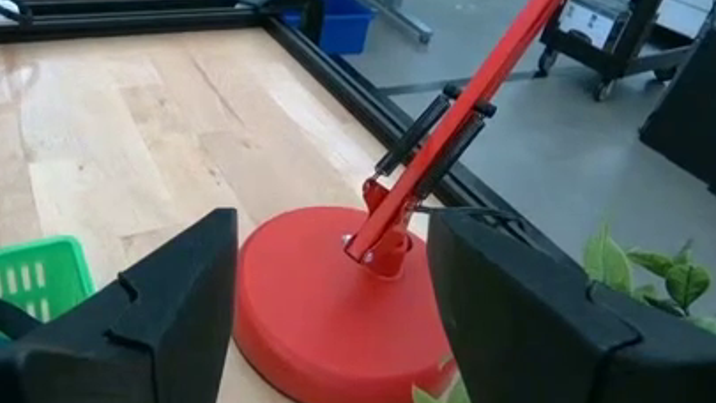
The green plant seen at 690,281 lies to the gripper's right.
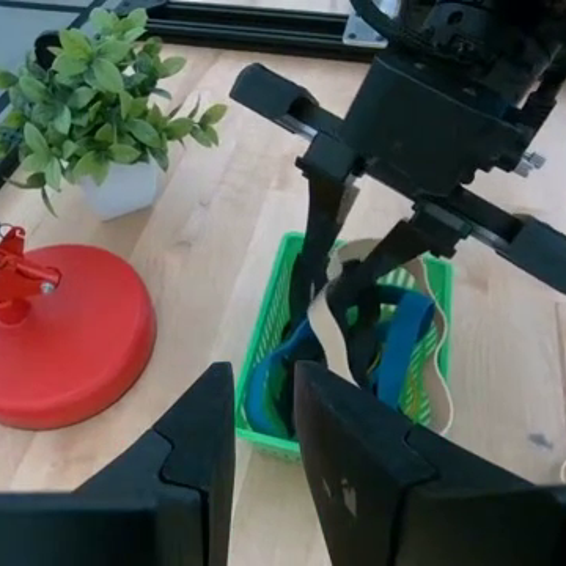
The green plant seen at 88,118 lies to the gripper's left.
